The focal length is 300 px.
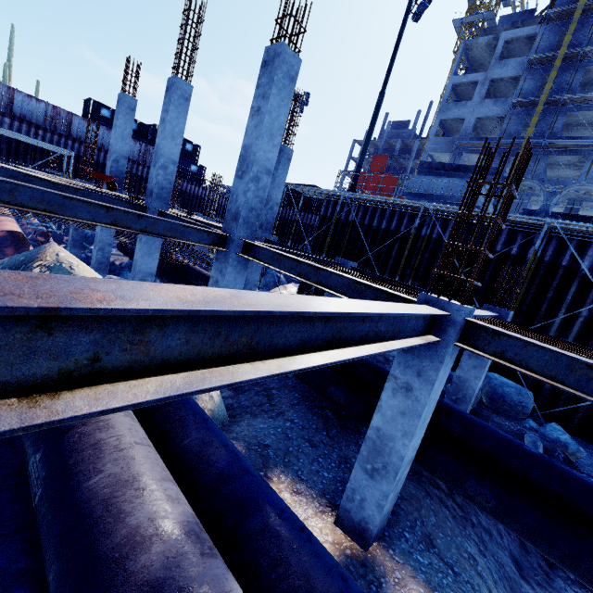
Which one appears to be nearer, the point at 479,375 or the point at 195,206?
the point at 479,375

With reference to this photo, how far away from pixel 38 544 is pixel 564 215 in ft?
110

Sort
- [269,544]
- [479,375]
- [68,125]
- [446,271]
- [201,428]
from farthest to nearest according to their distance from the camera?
[68,125]
[479,375]
[446,271]
[201,428]
[269,544]

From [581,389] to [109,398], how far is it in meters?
4.36

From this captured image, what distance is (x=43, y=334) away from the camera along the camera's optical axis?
0.91 m

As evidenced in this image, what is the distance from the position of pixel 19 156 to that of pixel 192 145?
61.4 ft

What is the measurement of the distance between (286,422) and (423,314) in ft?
17.6

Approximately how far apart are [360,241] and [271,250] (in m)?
10.1

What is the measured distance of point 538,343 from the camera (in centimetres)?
344

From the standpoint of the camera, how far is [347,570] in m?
4.07

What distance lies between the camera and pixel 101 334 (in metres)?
1.03

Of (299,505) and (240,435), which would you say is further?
(240,435)

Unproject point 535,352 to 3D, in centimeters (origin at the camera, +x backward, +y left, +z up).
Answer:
(-347, -279, -66)

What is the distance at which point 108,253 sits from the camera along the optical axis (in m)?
14.1

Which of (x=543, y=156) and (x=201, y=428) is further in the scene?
(x=543, y=156)

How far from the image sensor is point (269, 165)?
22.6 feet

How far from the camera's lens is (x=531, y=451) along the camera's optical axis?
5.23 metres

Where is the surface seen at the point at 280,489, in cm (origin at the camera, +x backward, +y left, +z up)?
(-531, 29, -346)

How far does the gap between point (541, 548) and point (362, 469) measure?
315 cm

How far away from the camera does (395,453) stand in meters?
4.21

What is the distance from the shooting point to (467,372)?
316 inches

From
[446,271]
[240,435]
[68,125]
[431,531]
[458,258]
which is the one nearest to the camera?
[446,271]

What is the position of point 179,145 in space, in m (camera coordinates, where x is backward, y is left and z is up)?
(-10.05, 3.97, 5.10)
